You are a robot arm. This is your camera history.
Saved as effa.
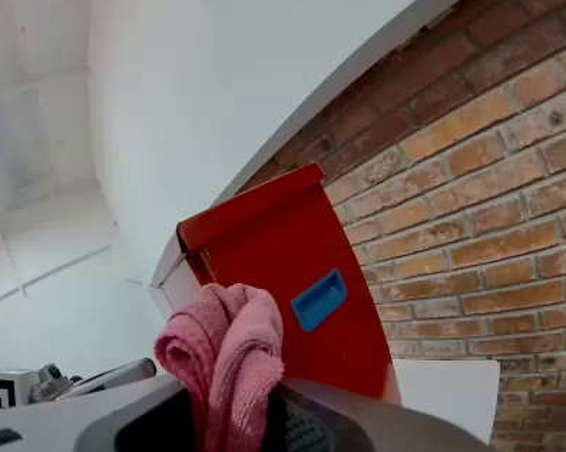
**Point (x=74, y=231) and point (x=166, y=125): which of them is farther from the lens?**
Point (x=74, y=231)

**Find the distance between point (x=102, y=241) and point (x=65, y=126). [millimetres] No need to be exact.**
1271 mm

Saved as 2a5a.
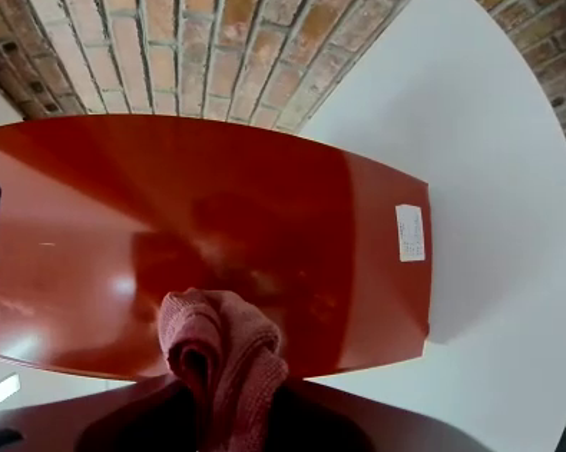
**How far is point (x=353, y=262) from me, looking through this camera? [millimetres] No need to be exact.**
163 mm

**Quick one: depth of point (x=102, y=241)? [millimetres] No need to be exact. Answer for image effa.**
1873 mm

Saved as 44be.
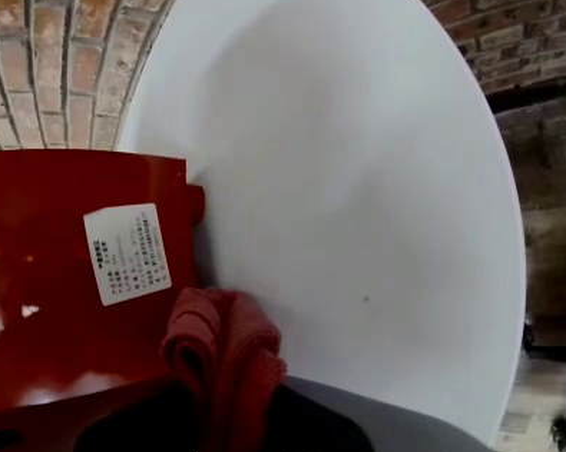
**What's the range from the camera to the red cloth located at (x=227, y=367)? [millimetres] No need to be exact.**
79 mm

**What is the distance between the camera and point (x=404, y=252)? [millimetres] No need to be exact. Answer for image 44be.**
76 mm

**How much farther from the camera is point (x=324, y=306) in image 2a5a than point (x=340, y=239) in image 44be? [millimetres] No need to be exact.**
54 mm

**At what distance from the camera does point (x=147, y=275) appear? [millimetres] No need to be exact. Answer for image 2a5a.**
103 mm

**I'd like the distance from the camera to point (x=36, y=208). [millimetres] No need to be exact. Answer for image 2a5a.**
80 mm

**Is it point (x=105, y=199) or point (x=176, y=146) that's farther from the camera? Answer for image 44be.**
Point (x=176, y=146)

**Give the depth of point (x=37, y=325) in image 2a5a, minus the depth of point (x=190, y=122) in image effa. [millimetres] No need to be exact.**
-554 mm

